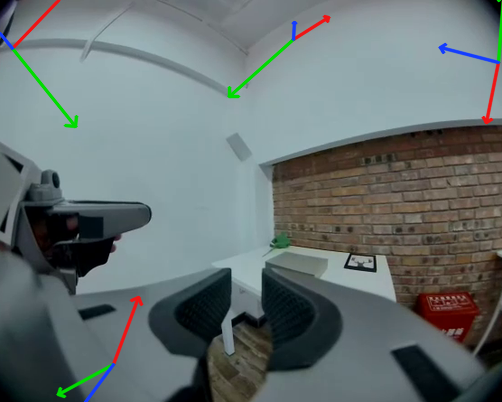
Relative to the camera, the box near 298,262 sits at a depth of 57 cm.
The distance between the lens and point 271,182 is 118 cm.
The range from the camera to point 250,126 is 107 cm.
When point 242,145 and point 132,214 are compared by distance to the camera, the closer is point 132,214.
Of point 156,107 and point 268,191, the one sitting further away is point 268,191.
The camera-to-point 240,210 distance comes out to 110 cm.
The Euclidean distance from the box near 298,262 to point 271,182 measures 76 cm.
